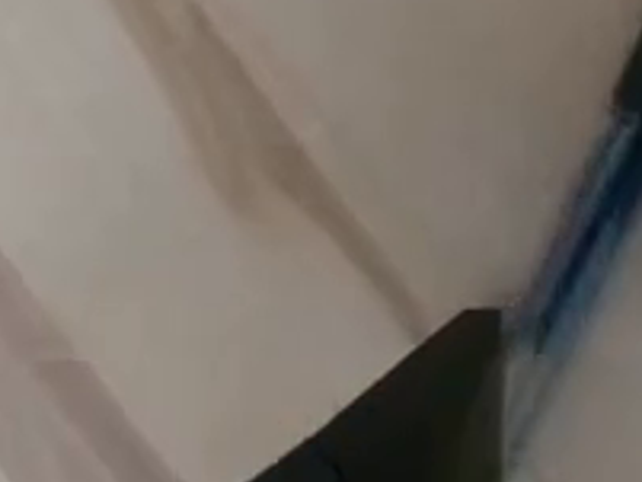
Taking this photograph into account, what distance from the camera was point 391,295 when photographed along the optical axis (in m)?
0.14

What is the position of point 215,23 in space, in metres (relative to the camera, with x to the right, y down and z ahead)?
(-0.013, -0.028, 0.138)

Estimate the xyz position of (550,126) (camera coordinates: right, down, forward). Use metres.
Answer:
(0.029, -0.014, 0.127)

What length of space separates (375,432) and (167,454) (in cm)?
8.9

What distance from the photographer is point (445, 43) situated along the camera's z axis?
12.8cm

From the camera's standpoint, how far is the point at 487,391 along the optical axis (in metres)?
0.09

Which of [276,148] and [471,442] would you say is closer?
[471,442]

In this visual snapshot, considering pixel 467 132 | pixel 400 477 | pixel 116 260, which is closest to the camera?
pixel 400 477

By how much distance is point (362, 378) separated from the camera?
5.76 inches

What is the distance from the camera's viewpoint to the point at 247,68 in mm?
138

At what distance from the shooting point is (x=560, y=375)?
0.14 meters

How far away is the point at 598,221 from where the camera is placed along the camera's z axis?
0.416 feet

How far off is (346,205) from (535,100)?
2.9 centimetres

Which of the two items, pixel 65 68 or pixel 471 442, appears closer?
pixel 471 442

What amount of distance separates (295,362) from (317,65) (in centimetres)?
4.2

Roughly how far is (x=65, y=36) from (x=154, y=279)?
0.04 metres

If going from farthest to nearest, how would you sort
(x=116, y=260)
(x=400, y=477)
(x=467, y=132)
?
(x=116, y=260)
(x=467, y=132)
(x=400, y=477)

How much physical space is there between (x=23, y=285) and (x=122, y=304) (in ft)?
0.05

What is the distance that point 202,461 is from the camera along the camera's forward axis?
15.9cm

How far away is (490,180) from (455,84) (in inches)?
0.52

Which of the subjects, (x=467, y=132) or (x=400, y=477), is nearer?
(x=400, y=477)

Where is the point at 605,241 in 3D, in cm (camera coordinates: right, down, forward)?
(3.6, 0.0, 12.8)

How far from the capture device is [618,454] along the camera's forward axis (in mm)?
137
